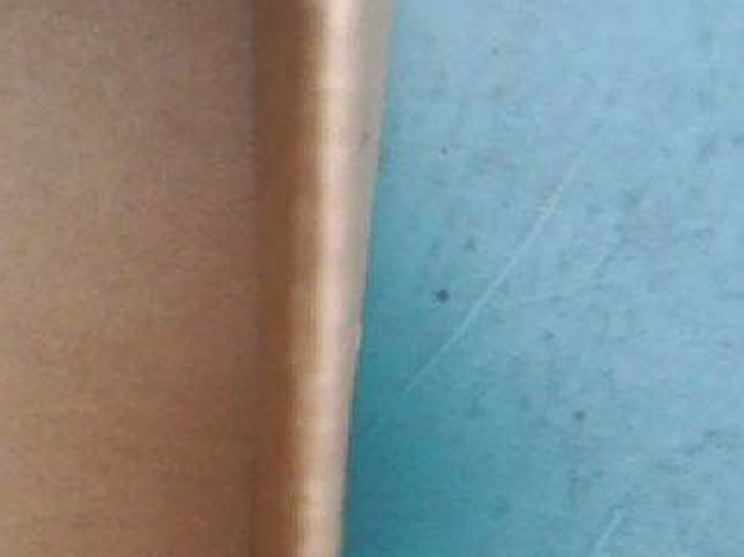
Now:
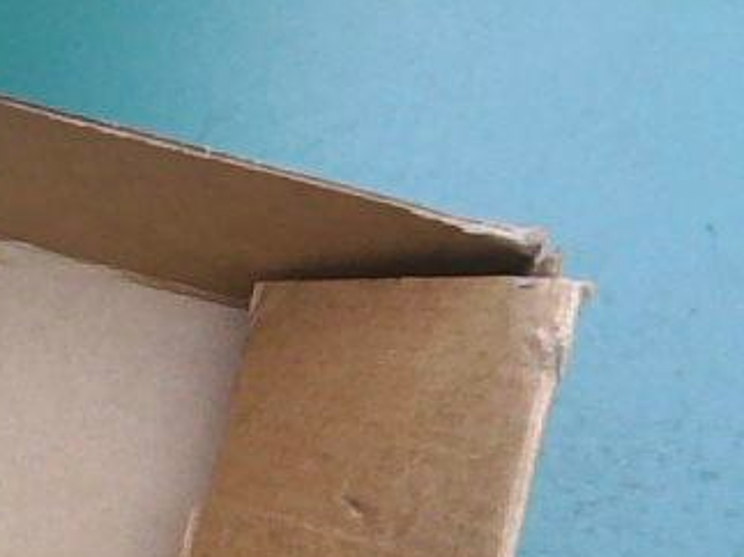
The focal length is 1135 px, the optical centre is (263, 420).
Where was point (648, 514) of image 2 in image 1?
out of view
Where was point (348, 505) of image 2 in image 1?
moved
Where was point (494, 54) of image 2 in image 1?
out of view
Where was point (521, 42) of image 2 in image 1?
out of view
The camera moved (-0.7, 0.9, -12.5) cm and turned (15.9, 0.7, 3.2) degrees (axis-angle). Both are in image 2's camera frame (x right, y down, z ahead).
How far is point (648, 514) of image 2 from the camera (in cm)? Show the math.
In image 1: out of view, so can't triangulate
Depth by eye ≈ 31.5 cm
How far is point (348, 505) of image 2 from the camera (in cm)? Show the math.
In image 1: it moved, so can't triangulate
Depth by eye ≈ 24.3 cm
